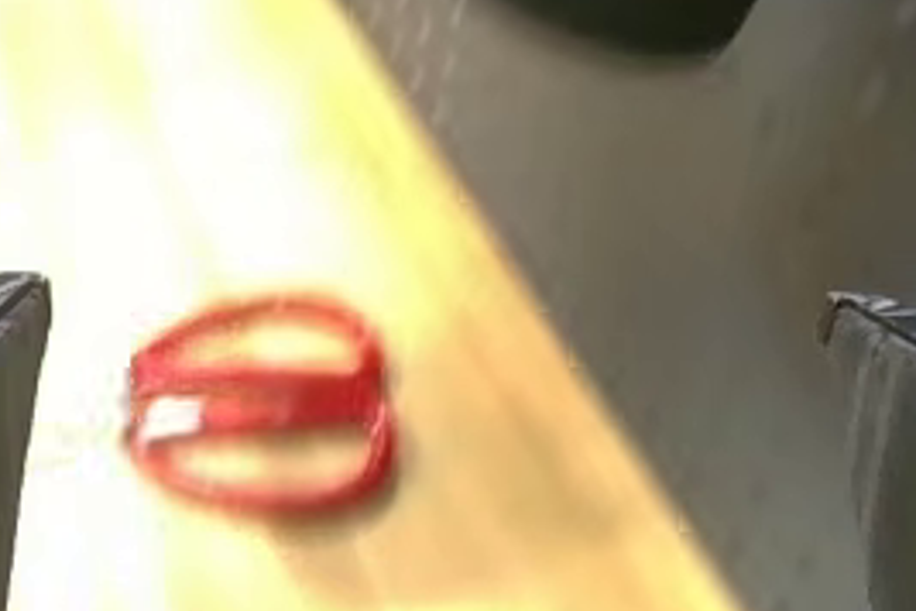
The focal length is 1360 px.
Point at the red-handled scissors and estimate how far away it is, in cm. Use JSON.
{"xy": [193, 396], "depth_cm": 43.9}
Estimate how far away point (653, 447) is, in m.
0.429
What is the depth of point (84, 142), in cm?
53.2
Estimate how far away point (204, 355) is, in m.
0.455
